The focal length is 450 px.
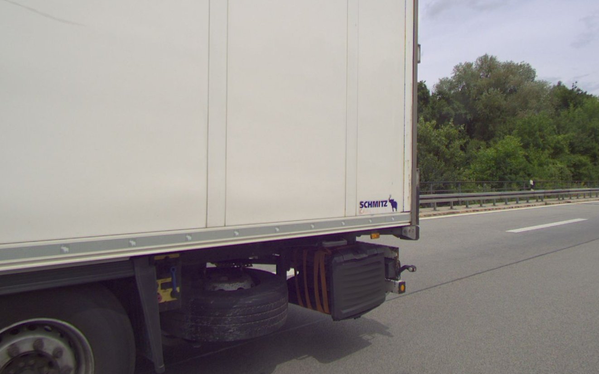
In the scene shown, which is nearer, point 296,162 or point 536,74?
point 296,162

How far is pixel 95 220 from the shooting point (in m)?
2.14

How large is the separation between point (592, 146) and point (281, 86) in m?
53.1

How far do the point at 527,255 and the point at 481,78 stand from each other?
60.8 meters

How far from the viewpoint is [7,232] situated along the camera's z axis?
1.89 m

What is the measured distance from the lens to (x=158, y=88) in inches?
92.9

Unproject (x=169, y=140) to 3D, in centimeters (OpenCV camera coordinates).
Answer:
(-71, -25, 241)

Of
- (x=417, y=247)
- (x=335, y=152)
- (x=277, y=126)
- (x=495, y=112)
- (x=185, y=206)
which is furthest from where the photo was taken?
(x=495, y=112)

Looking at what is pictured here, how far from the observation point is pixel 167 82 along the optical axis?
94.2 inches

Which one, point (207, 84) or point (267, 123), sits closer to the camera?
point (207, 84)

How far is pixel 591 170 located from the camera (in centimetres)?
4388

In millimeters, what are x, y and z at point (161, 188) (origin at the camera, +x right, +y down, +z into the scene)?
(-741, 9, 2378)

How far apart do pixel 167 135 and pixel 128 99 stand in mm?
270

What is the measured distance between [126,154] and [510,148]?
44586 mm

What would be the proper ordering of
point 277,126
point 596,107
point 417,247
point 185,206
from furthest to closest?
point 596,107
point 417,247
point 277,126
point 185,206

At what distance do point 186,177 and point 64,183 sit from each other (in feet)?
2.10

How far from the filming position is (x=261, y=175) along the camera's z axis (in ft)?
9.31

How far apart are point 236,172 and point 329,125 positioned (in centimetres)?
86

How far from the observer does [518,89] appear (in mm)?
64592

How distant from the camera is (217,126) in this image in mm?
2613

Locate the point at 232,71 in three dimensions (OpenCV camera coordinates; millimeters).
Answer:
(-411, -678, 2710)

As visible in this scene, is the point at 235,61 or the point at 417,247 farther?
the point at 417,247

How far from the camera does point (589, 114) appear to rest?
47038 mm
